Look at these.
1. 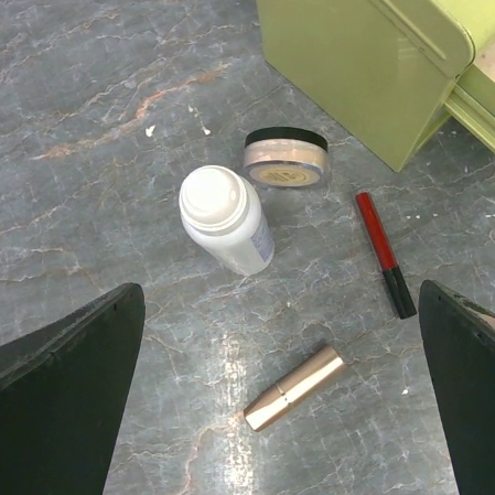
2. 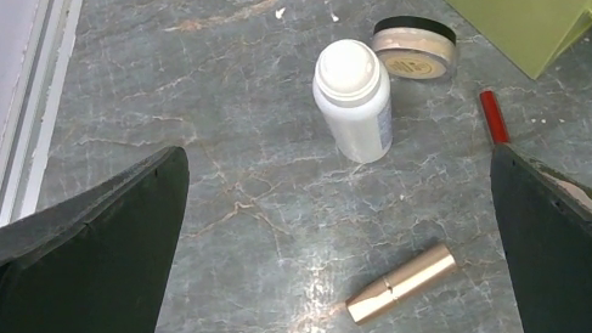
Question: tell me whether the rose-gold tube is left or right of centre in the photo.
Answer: right

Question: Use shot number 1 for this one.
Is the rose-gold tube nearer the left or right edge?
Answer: right

